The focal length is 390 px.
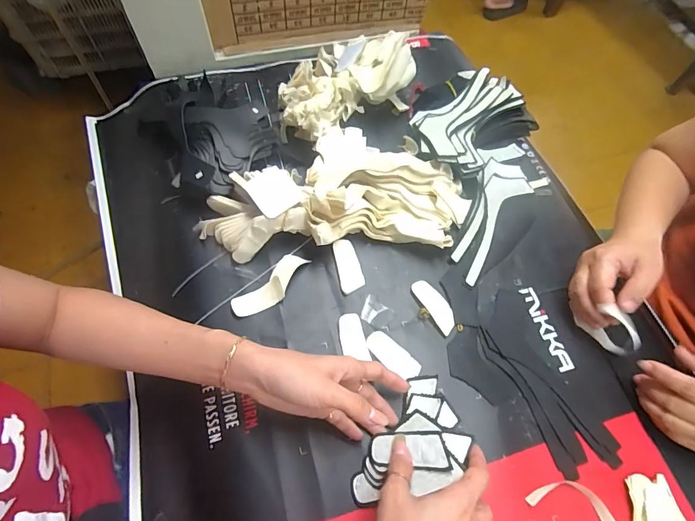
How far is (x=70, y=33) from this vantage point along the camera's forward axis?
1.226 m

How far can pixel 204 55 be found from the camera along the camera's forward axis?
0.604 m

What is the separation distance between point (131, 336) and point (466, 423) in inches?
12.95

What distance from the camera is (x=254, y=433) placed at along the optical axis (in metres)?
0.382

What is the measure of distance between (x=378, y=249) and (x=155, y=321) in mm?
260

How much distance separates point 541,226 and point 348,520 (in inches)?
16.22

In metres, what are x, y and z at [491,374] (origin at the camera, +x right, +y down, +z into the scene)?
(0.155, 0.124, 0.422)

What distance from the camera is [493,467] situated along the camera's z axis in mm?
378

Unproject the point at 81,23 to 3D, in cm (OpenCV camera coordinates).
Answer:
(-80.0, -71.4, 119.6)

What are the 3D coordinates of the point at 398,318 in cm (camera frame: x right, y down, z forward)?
(5.8, 6.6, 44.6)

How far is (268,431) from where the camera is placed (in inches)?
15.10

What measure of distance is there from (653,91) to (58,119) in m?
2.174

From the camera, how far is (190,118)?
49.3 cm

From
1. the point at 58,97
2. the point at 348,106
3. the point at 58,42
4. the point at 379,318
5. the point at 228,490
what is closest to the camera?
the point at 228,490

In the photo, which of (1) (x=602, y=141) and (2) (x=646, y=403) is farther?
(1) (x=602, y=141)

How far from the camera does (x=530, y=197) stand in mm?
531

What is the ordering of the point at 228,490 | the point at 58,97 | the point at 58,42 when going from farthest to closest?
the point at 58,97 > the point at 58,42 > the point at 228,490

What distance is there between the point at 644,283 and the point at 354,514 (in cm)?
36.4

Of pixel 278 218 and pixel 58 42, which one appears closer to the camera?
pixel 278 218

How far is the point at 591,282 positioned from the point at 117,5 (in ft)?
4.493

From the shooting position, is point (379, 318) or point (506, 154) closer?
point (379, 318)

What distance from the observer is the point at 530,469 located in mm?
381

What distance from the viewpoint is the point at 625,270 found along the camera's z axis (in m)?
0.409
